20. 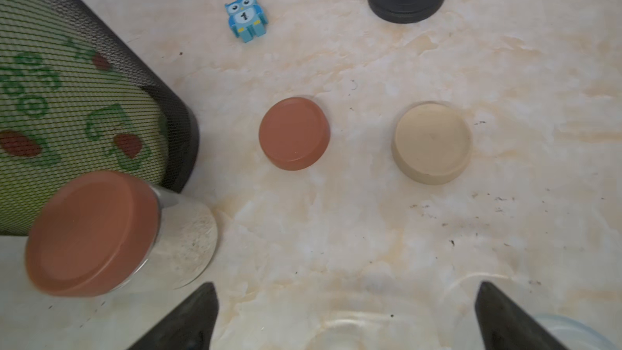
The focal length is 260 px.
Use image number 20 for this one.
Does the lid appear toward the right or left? Left.
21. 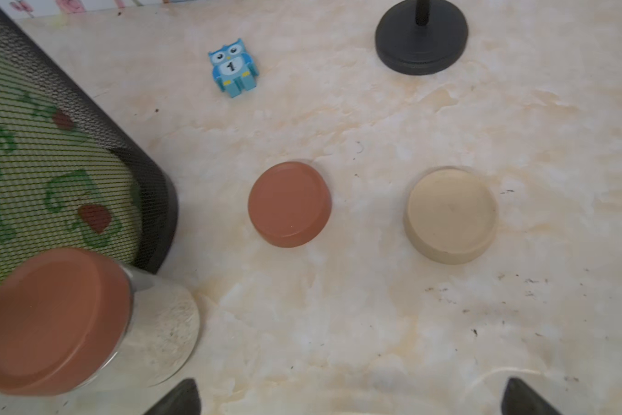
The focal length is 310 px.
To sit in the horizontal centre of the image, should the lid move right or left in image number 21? Right.
